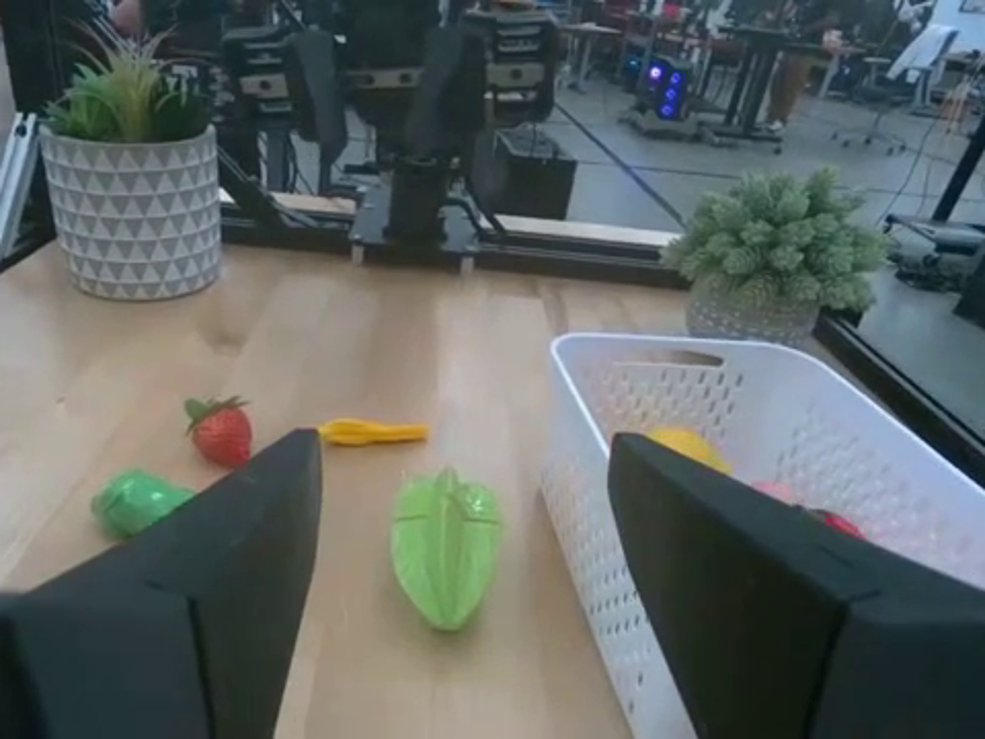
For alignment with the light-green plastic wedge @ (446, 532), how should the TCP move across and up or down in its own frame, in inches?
0.4 to the right; 4.5 down
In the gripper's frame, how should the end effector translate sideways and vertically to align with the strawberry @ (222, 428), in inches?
4.1 to the left; 4.1 down
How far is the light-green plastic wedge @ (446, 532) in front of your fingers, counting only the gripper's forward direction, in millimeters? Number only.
151
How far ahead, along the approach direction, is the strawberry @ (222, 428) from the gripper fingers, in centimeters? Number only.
22.9
